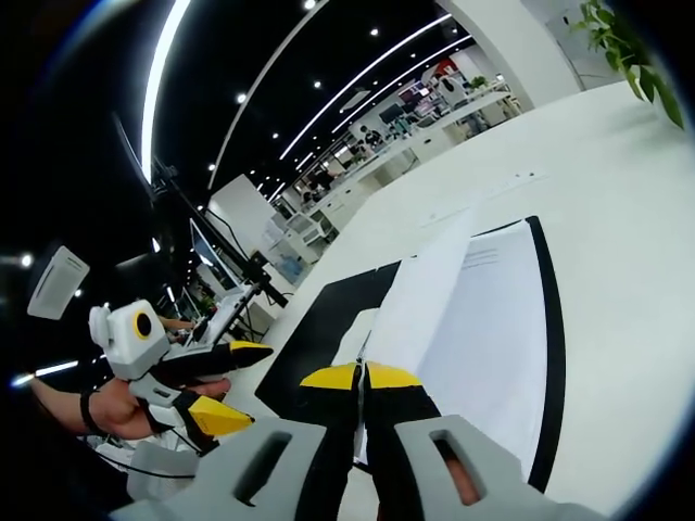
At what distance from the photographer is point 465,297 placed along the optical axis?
227mm

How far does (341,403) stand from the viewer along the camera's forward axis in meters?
0.071

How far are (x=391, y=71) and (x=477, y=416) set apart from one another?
276.00 inches

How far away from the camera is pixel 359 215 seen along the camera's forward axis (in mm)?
947

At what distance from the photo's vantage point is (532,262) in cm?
19.0

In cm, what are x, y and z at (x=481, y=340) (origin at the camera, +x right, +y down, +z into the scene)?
(11.1, 6.5, 17.4)

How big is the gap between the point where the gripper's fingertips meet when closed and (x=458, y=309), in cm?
14.2

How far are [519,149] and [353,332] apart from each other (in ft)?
1.842

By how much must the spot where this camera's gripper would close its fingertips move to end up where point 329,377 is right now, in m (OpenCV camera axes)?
(-0.015, -0.015, -0.036)

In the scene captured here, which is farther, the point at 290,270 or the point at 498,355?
the point at 290,270

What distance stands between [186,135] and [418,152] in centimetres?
320.7

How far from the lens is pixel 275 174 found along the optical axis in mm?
5335

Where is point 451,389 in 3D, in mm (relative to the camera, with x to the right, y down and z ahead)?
(78, 101, 158)

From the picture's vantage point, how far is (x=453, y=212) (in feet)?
1.350

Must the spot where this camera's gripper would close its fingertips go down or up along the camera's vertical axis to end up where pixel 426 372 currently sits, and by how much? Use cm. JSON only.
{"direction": "down", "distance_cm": 3.7}

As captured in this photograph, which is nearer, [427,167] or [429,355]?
[429,355]

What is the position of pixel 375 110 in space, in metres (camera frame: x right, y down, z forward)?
(0.508, -4.134, 5.064)

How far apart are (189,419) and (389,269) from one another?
377 mm

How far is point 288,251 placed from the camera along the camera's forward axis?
4.214m

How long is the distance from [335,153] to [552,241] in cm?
594.3

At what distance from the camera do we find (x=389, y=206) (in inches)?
29.42

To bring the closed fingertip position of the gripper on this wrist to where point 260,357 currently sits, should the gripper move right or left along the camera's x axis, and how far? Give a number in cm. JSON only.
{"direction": "left", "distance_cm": 11.0}

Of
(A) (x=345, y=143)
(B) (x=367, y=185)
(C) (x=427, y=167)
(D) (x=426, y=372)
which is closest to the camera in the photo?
(D) (x=426, y=372)

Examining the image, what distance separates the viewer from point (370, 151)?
198.18 inches

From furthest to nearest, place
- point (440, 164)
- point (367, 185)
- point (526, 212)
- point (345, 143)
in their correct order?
point (345, 143)
point (367, 185)
point (440, 164)
point (526, 212)

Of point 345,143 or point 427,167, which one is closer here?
point 427,167

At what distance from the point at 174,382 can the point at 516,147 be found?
2.584ft
